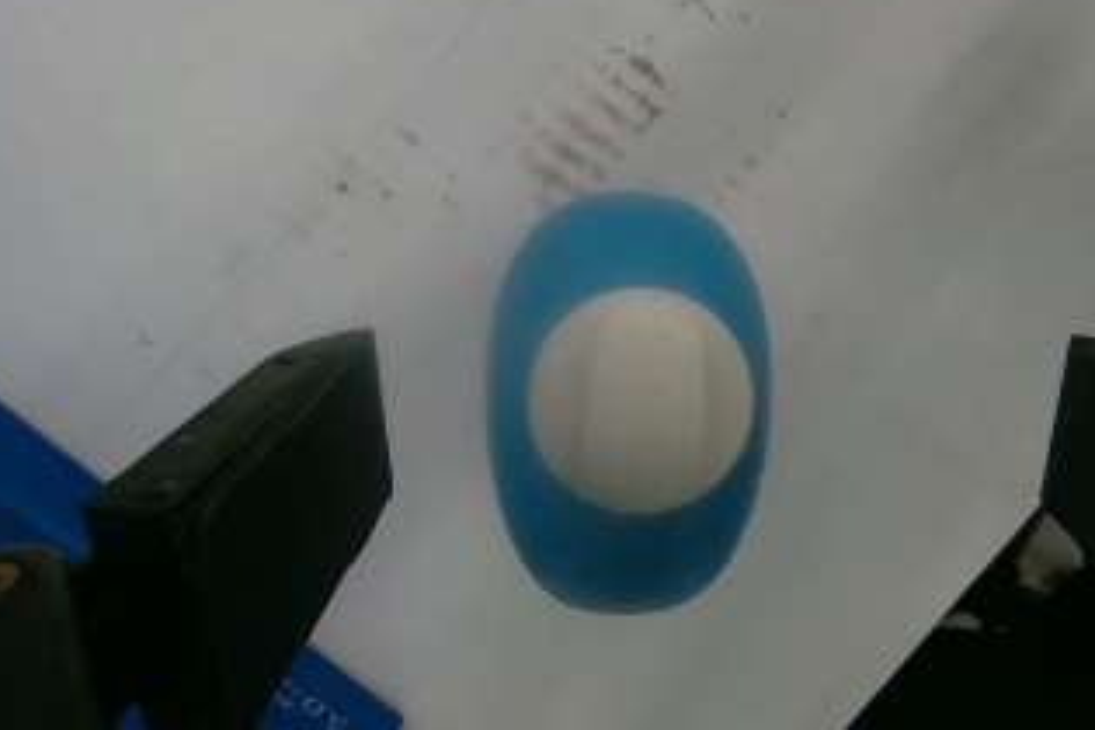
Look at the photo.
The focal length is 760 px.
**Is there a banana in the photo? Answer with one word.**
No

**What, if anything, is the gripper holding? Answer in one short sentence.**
The gripper is not holding anything.

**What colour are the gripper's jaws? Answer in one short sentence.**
The gripper's jaws are black.

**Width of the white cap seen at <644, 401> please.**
About 32 mm.

